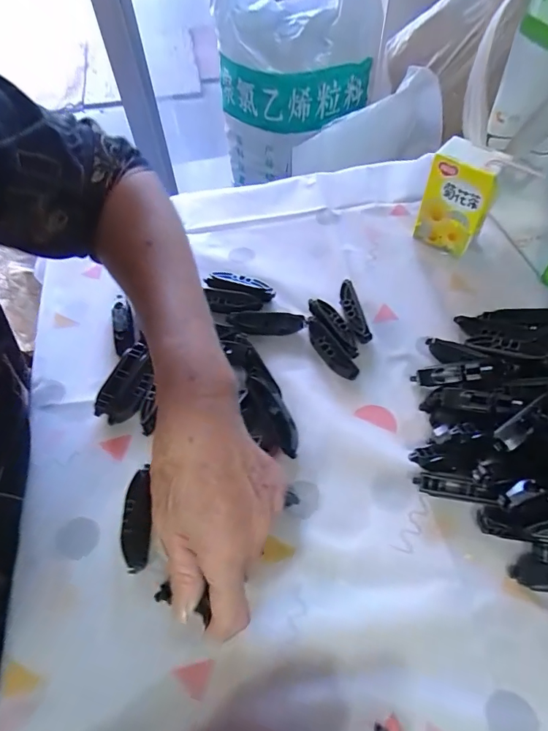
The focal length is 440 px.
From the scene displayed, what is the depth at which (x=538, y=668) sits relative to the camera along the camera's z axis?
292 mm

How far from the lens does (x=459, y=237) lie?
0.485 m

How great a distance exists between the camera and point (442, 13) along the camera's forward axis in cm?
84.2

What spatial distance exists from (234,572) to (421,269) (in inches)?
15.55

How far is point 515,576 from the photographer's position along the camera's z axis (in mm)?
325

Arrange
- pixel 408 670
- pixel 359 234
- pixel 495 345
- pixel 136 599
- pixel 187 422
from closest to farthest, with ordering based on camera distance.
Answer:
pixel 187 422
pixel 408 670
pixel 136 599
pixel 495 345
pixel 359 234

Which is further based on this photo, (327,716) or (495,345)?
(495,345)

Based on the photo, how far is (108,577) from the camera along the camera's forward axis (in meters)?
0.334

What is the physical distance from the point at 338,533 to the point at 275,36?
95.7cm

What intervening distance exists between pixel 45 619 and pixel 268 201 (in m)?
0.494

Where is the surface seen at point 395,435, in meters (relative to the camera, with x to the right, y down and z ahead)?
(0.108, 0.062, 0.388)

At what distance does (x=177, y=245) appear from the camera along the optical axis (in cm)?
33.0

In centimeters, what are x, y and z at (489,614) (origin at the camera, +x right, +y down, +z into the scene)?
(15.3, 17.6, 31.1)

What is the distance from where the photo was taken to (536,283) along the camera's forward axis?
46.1 cm

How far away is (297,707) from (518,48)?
0.539m

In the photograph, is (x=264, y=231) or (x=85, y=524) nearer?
(x=85, y=524)

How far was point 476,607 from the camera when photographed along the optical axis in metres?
0.313

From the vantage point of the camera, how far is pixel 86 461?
1.265ft

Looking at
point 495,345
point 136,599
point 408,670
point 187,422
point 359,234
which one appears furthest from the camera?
point 359,234

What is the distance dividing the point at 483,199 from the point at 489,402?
0.690 feet

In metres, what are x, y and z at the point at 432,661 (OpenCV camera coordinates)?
(0.106, 0.199, 0.294)

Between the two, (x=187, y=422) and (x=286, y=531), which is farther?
(x=286, y=531)

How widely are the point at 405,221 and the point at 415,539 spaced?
1.234 ft
